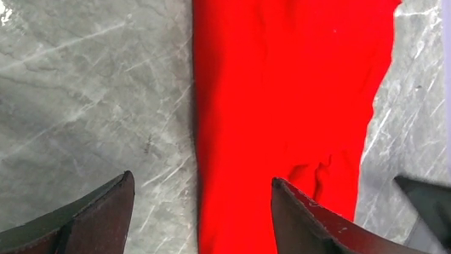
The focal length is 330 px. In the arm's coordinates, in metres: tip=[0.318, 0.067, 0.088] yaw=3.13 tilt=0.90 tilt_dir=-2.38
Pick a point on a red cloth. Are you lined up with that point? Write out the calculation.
Red cloth: at (294, 13)
Going straight down, the gripper lands at: (122, 143)
Error right in the image ≈ 0.133 m
Error up in the image ≈ 0.081 m
Image right, in the arm's axes = (cos(yaw), sin(yaw)) = (cos(3.13), sin(3.13)) = (-1.000, 0.012)
Image up, in the arm's axes = (-sin(yaw), cos(yaw)) = (-0.012, -1.000)
Move = error right · image right + error up · image up = 0.133 · (-1.000, 0.012) + 0.081 · (-0.012, -1.000) = (-0.134, -0.079) m
New position = tip + move = (0.318, 0.067) + (-0.134, -0.079) = (0.184, -0.012) m
Length of the move = √((-0.134)² + (-0.079)²) = 0.156 m
Lined up (within 0.02 m)? 0.156 ≥ 0.02, so no
